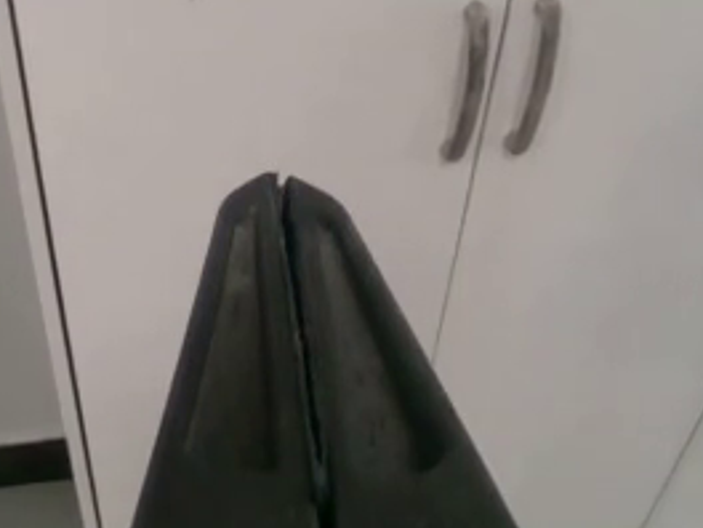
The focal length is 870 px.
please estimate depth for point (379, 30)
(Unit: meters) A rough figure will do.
0.43 meters
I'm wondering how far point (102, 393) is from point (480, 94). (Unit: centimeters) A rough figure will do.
28 centimeters
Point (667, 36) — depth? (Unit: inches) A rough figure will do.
19 inches
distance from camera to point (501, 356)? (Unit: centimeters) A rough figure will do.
63 centimeters
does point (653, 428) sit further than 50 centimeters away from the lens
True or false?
True
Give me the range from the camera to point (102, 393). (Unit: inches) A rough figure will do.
21 inches
